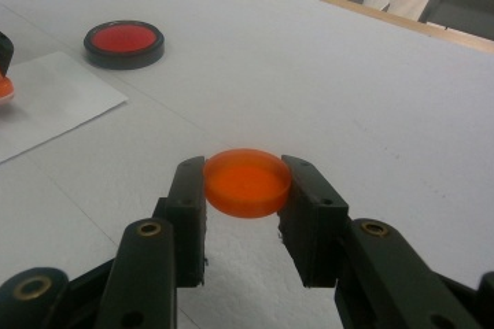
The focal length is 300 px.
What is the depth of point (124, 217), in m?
0.15
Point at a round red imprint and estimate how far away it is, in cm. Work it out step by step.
Position in the image: (118, 37)
Edges: (92, 38), (155, 38)
Span in the image = 155 - 92 = 63 px
Physical span ≈ 5.5 cm
Distance = focal length · physical span / span in the image = 300 · 5.5 / 63 = 26.2 cm
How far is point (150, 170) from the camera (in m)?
0.18
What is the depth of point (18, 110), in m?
0.21
